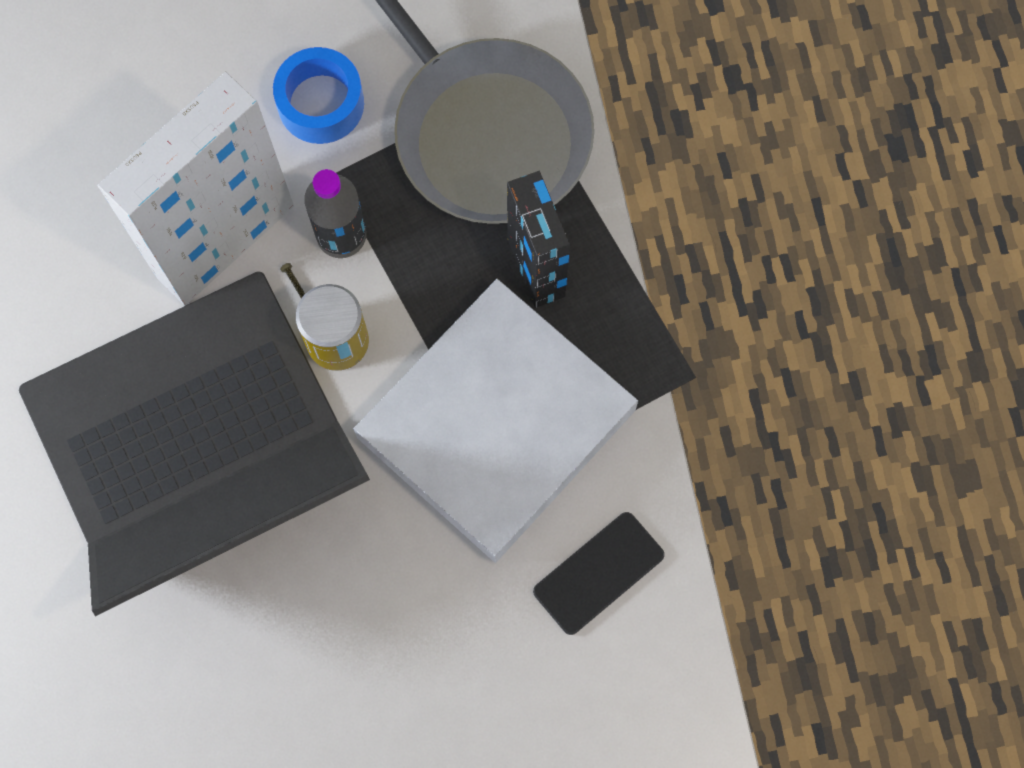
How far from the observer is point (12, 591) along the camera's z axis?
6.357 feet

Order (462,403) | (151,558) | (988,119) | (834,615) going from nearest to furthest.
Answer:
(151,558), (462,403), (834,615), (988,119)

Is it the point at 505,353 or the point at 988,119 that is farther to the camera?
the point at 988,119

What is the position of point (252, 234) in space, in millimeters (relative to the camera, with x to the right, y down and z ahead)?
(-309, -178, 2021)

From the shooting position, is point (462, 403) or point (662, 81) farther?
point (662, 81)

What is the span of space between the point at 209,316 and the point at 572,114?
502 millimetres

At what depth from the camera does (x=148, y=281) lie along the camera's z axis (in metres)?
2.033

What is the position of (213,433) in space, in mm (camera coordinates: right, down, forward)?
(-347, 58, 1971)

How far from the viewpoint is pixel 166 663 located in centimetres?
191.6

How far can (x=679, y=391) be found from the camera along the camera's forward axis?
2.862m

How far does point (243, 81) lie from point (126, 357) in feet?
1.242

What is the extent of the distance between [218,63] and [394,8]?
23.4cm

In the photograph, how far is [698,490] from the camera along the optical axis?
9.247ft

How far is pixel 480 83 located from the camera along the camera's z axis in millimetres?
2093

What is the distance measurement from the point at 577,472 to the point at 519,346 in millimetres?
160

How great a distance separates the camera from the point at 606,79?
301.0cm

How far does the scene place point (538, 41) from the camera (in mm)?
2113

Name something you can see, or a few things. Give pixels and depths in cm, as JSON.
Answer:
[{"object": "box", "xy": [496, 419], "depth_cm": 193.4}, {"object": "can", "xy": [332, 327], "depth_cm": 190.3}]
